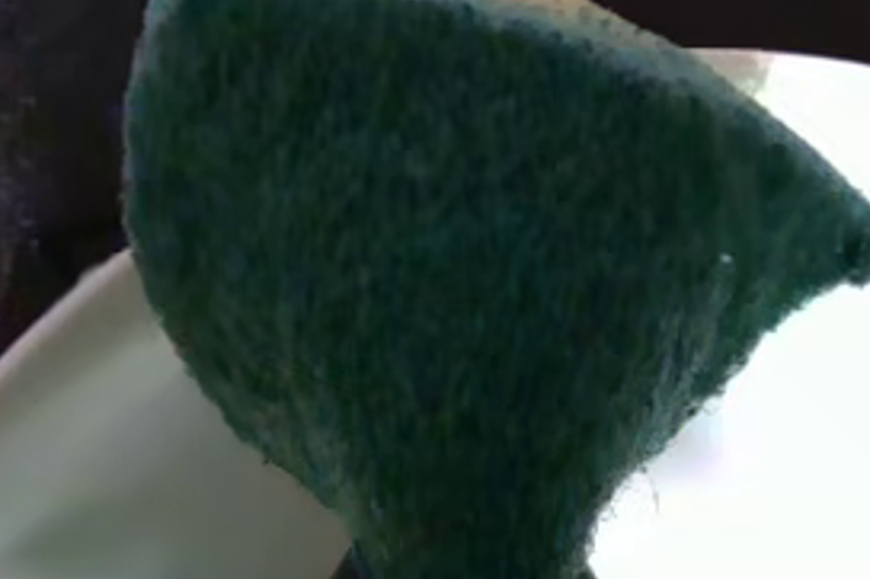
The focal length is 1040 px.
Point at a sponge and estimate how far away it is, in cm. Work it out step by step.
Position in the image: (455, 283)
Edge pixels: (125, 105), (628, 478)
Size in the image = sqrt((628 - 125)**2 + (478 - 105)**2) = 626 px
Real size ~ 4.7 cm
Depth = focal length * real size / size in the image = 1040 * 4.7 / 626 = 7.8 cm
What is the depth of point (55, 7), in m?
0.11
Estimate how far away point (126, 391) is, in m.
0.11
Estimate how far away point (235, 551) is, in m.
0.11
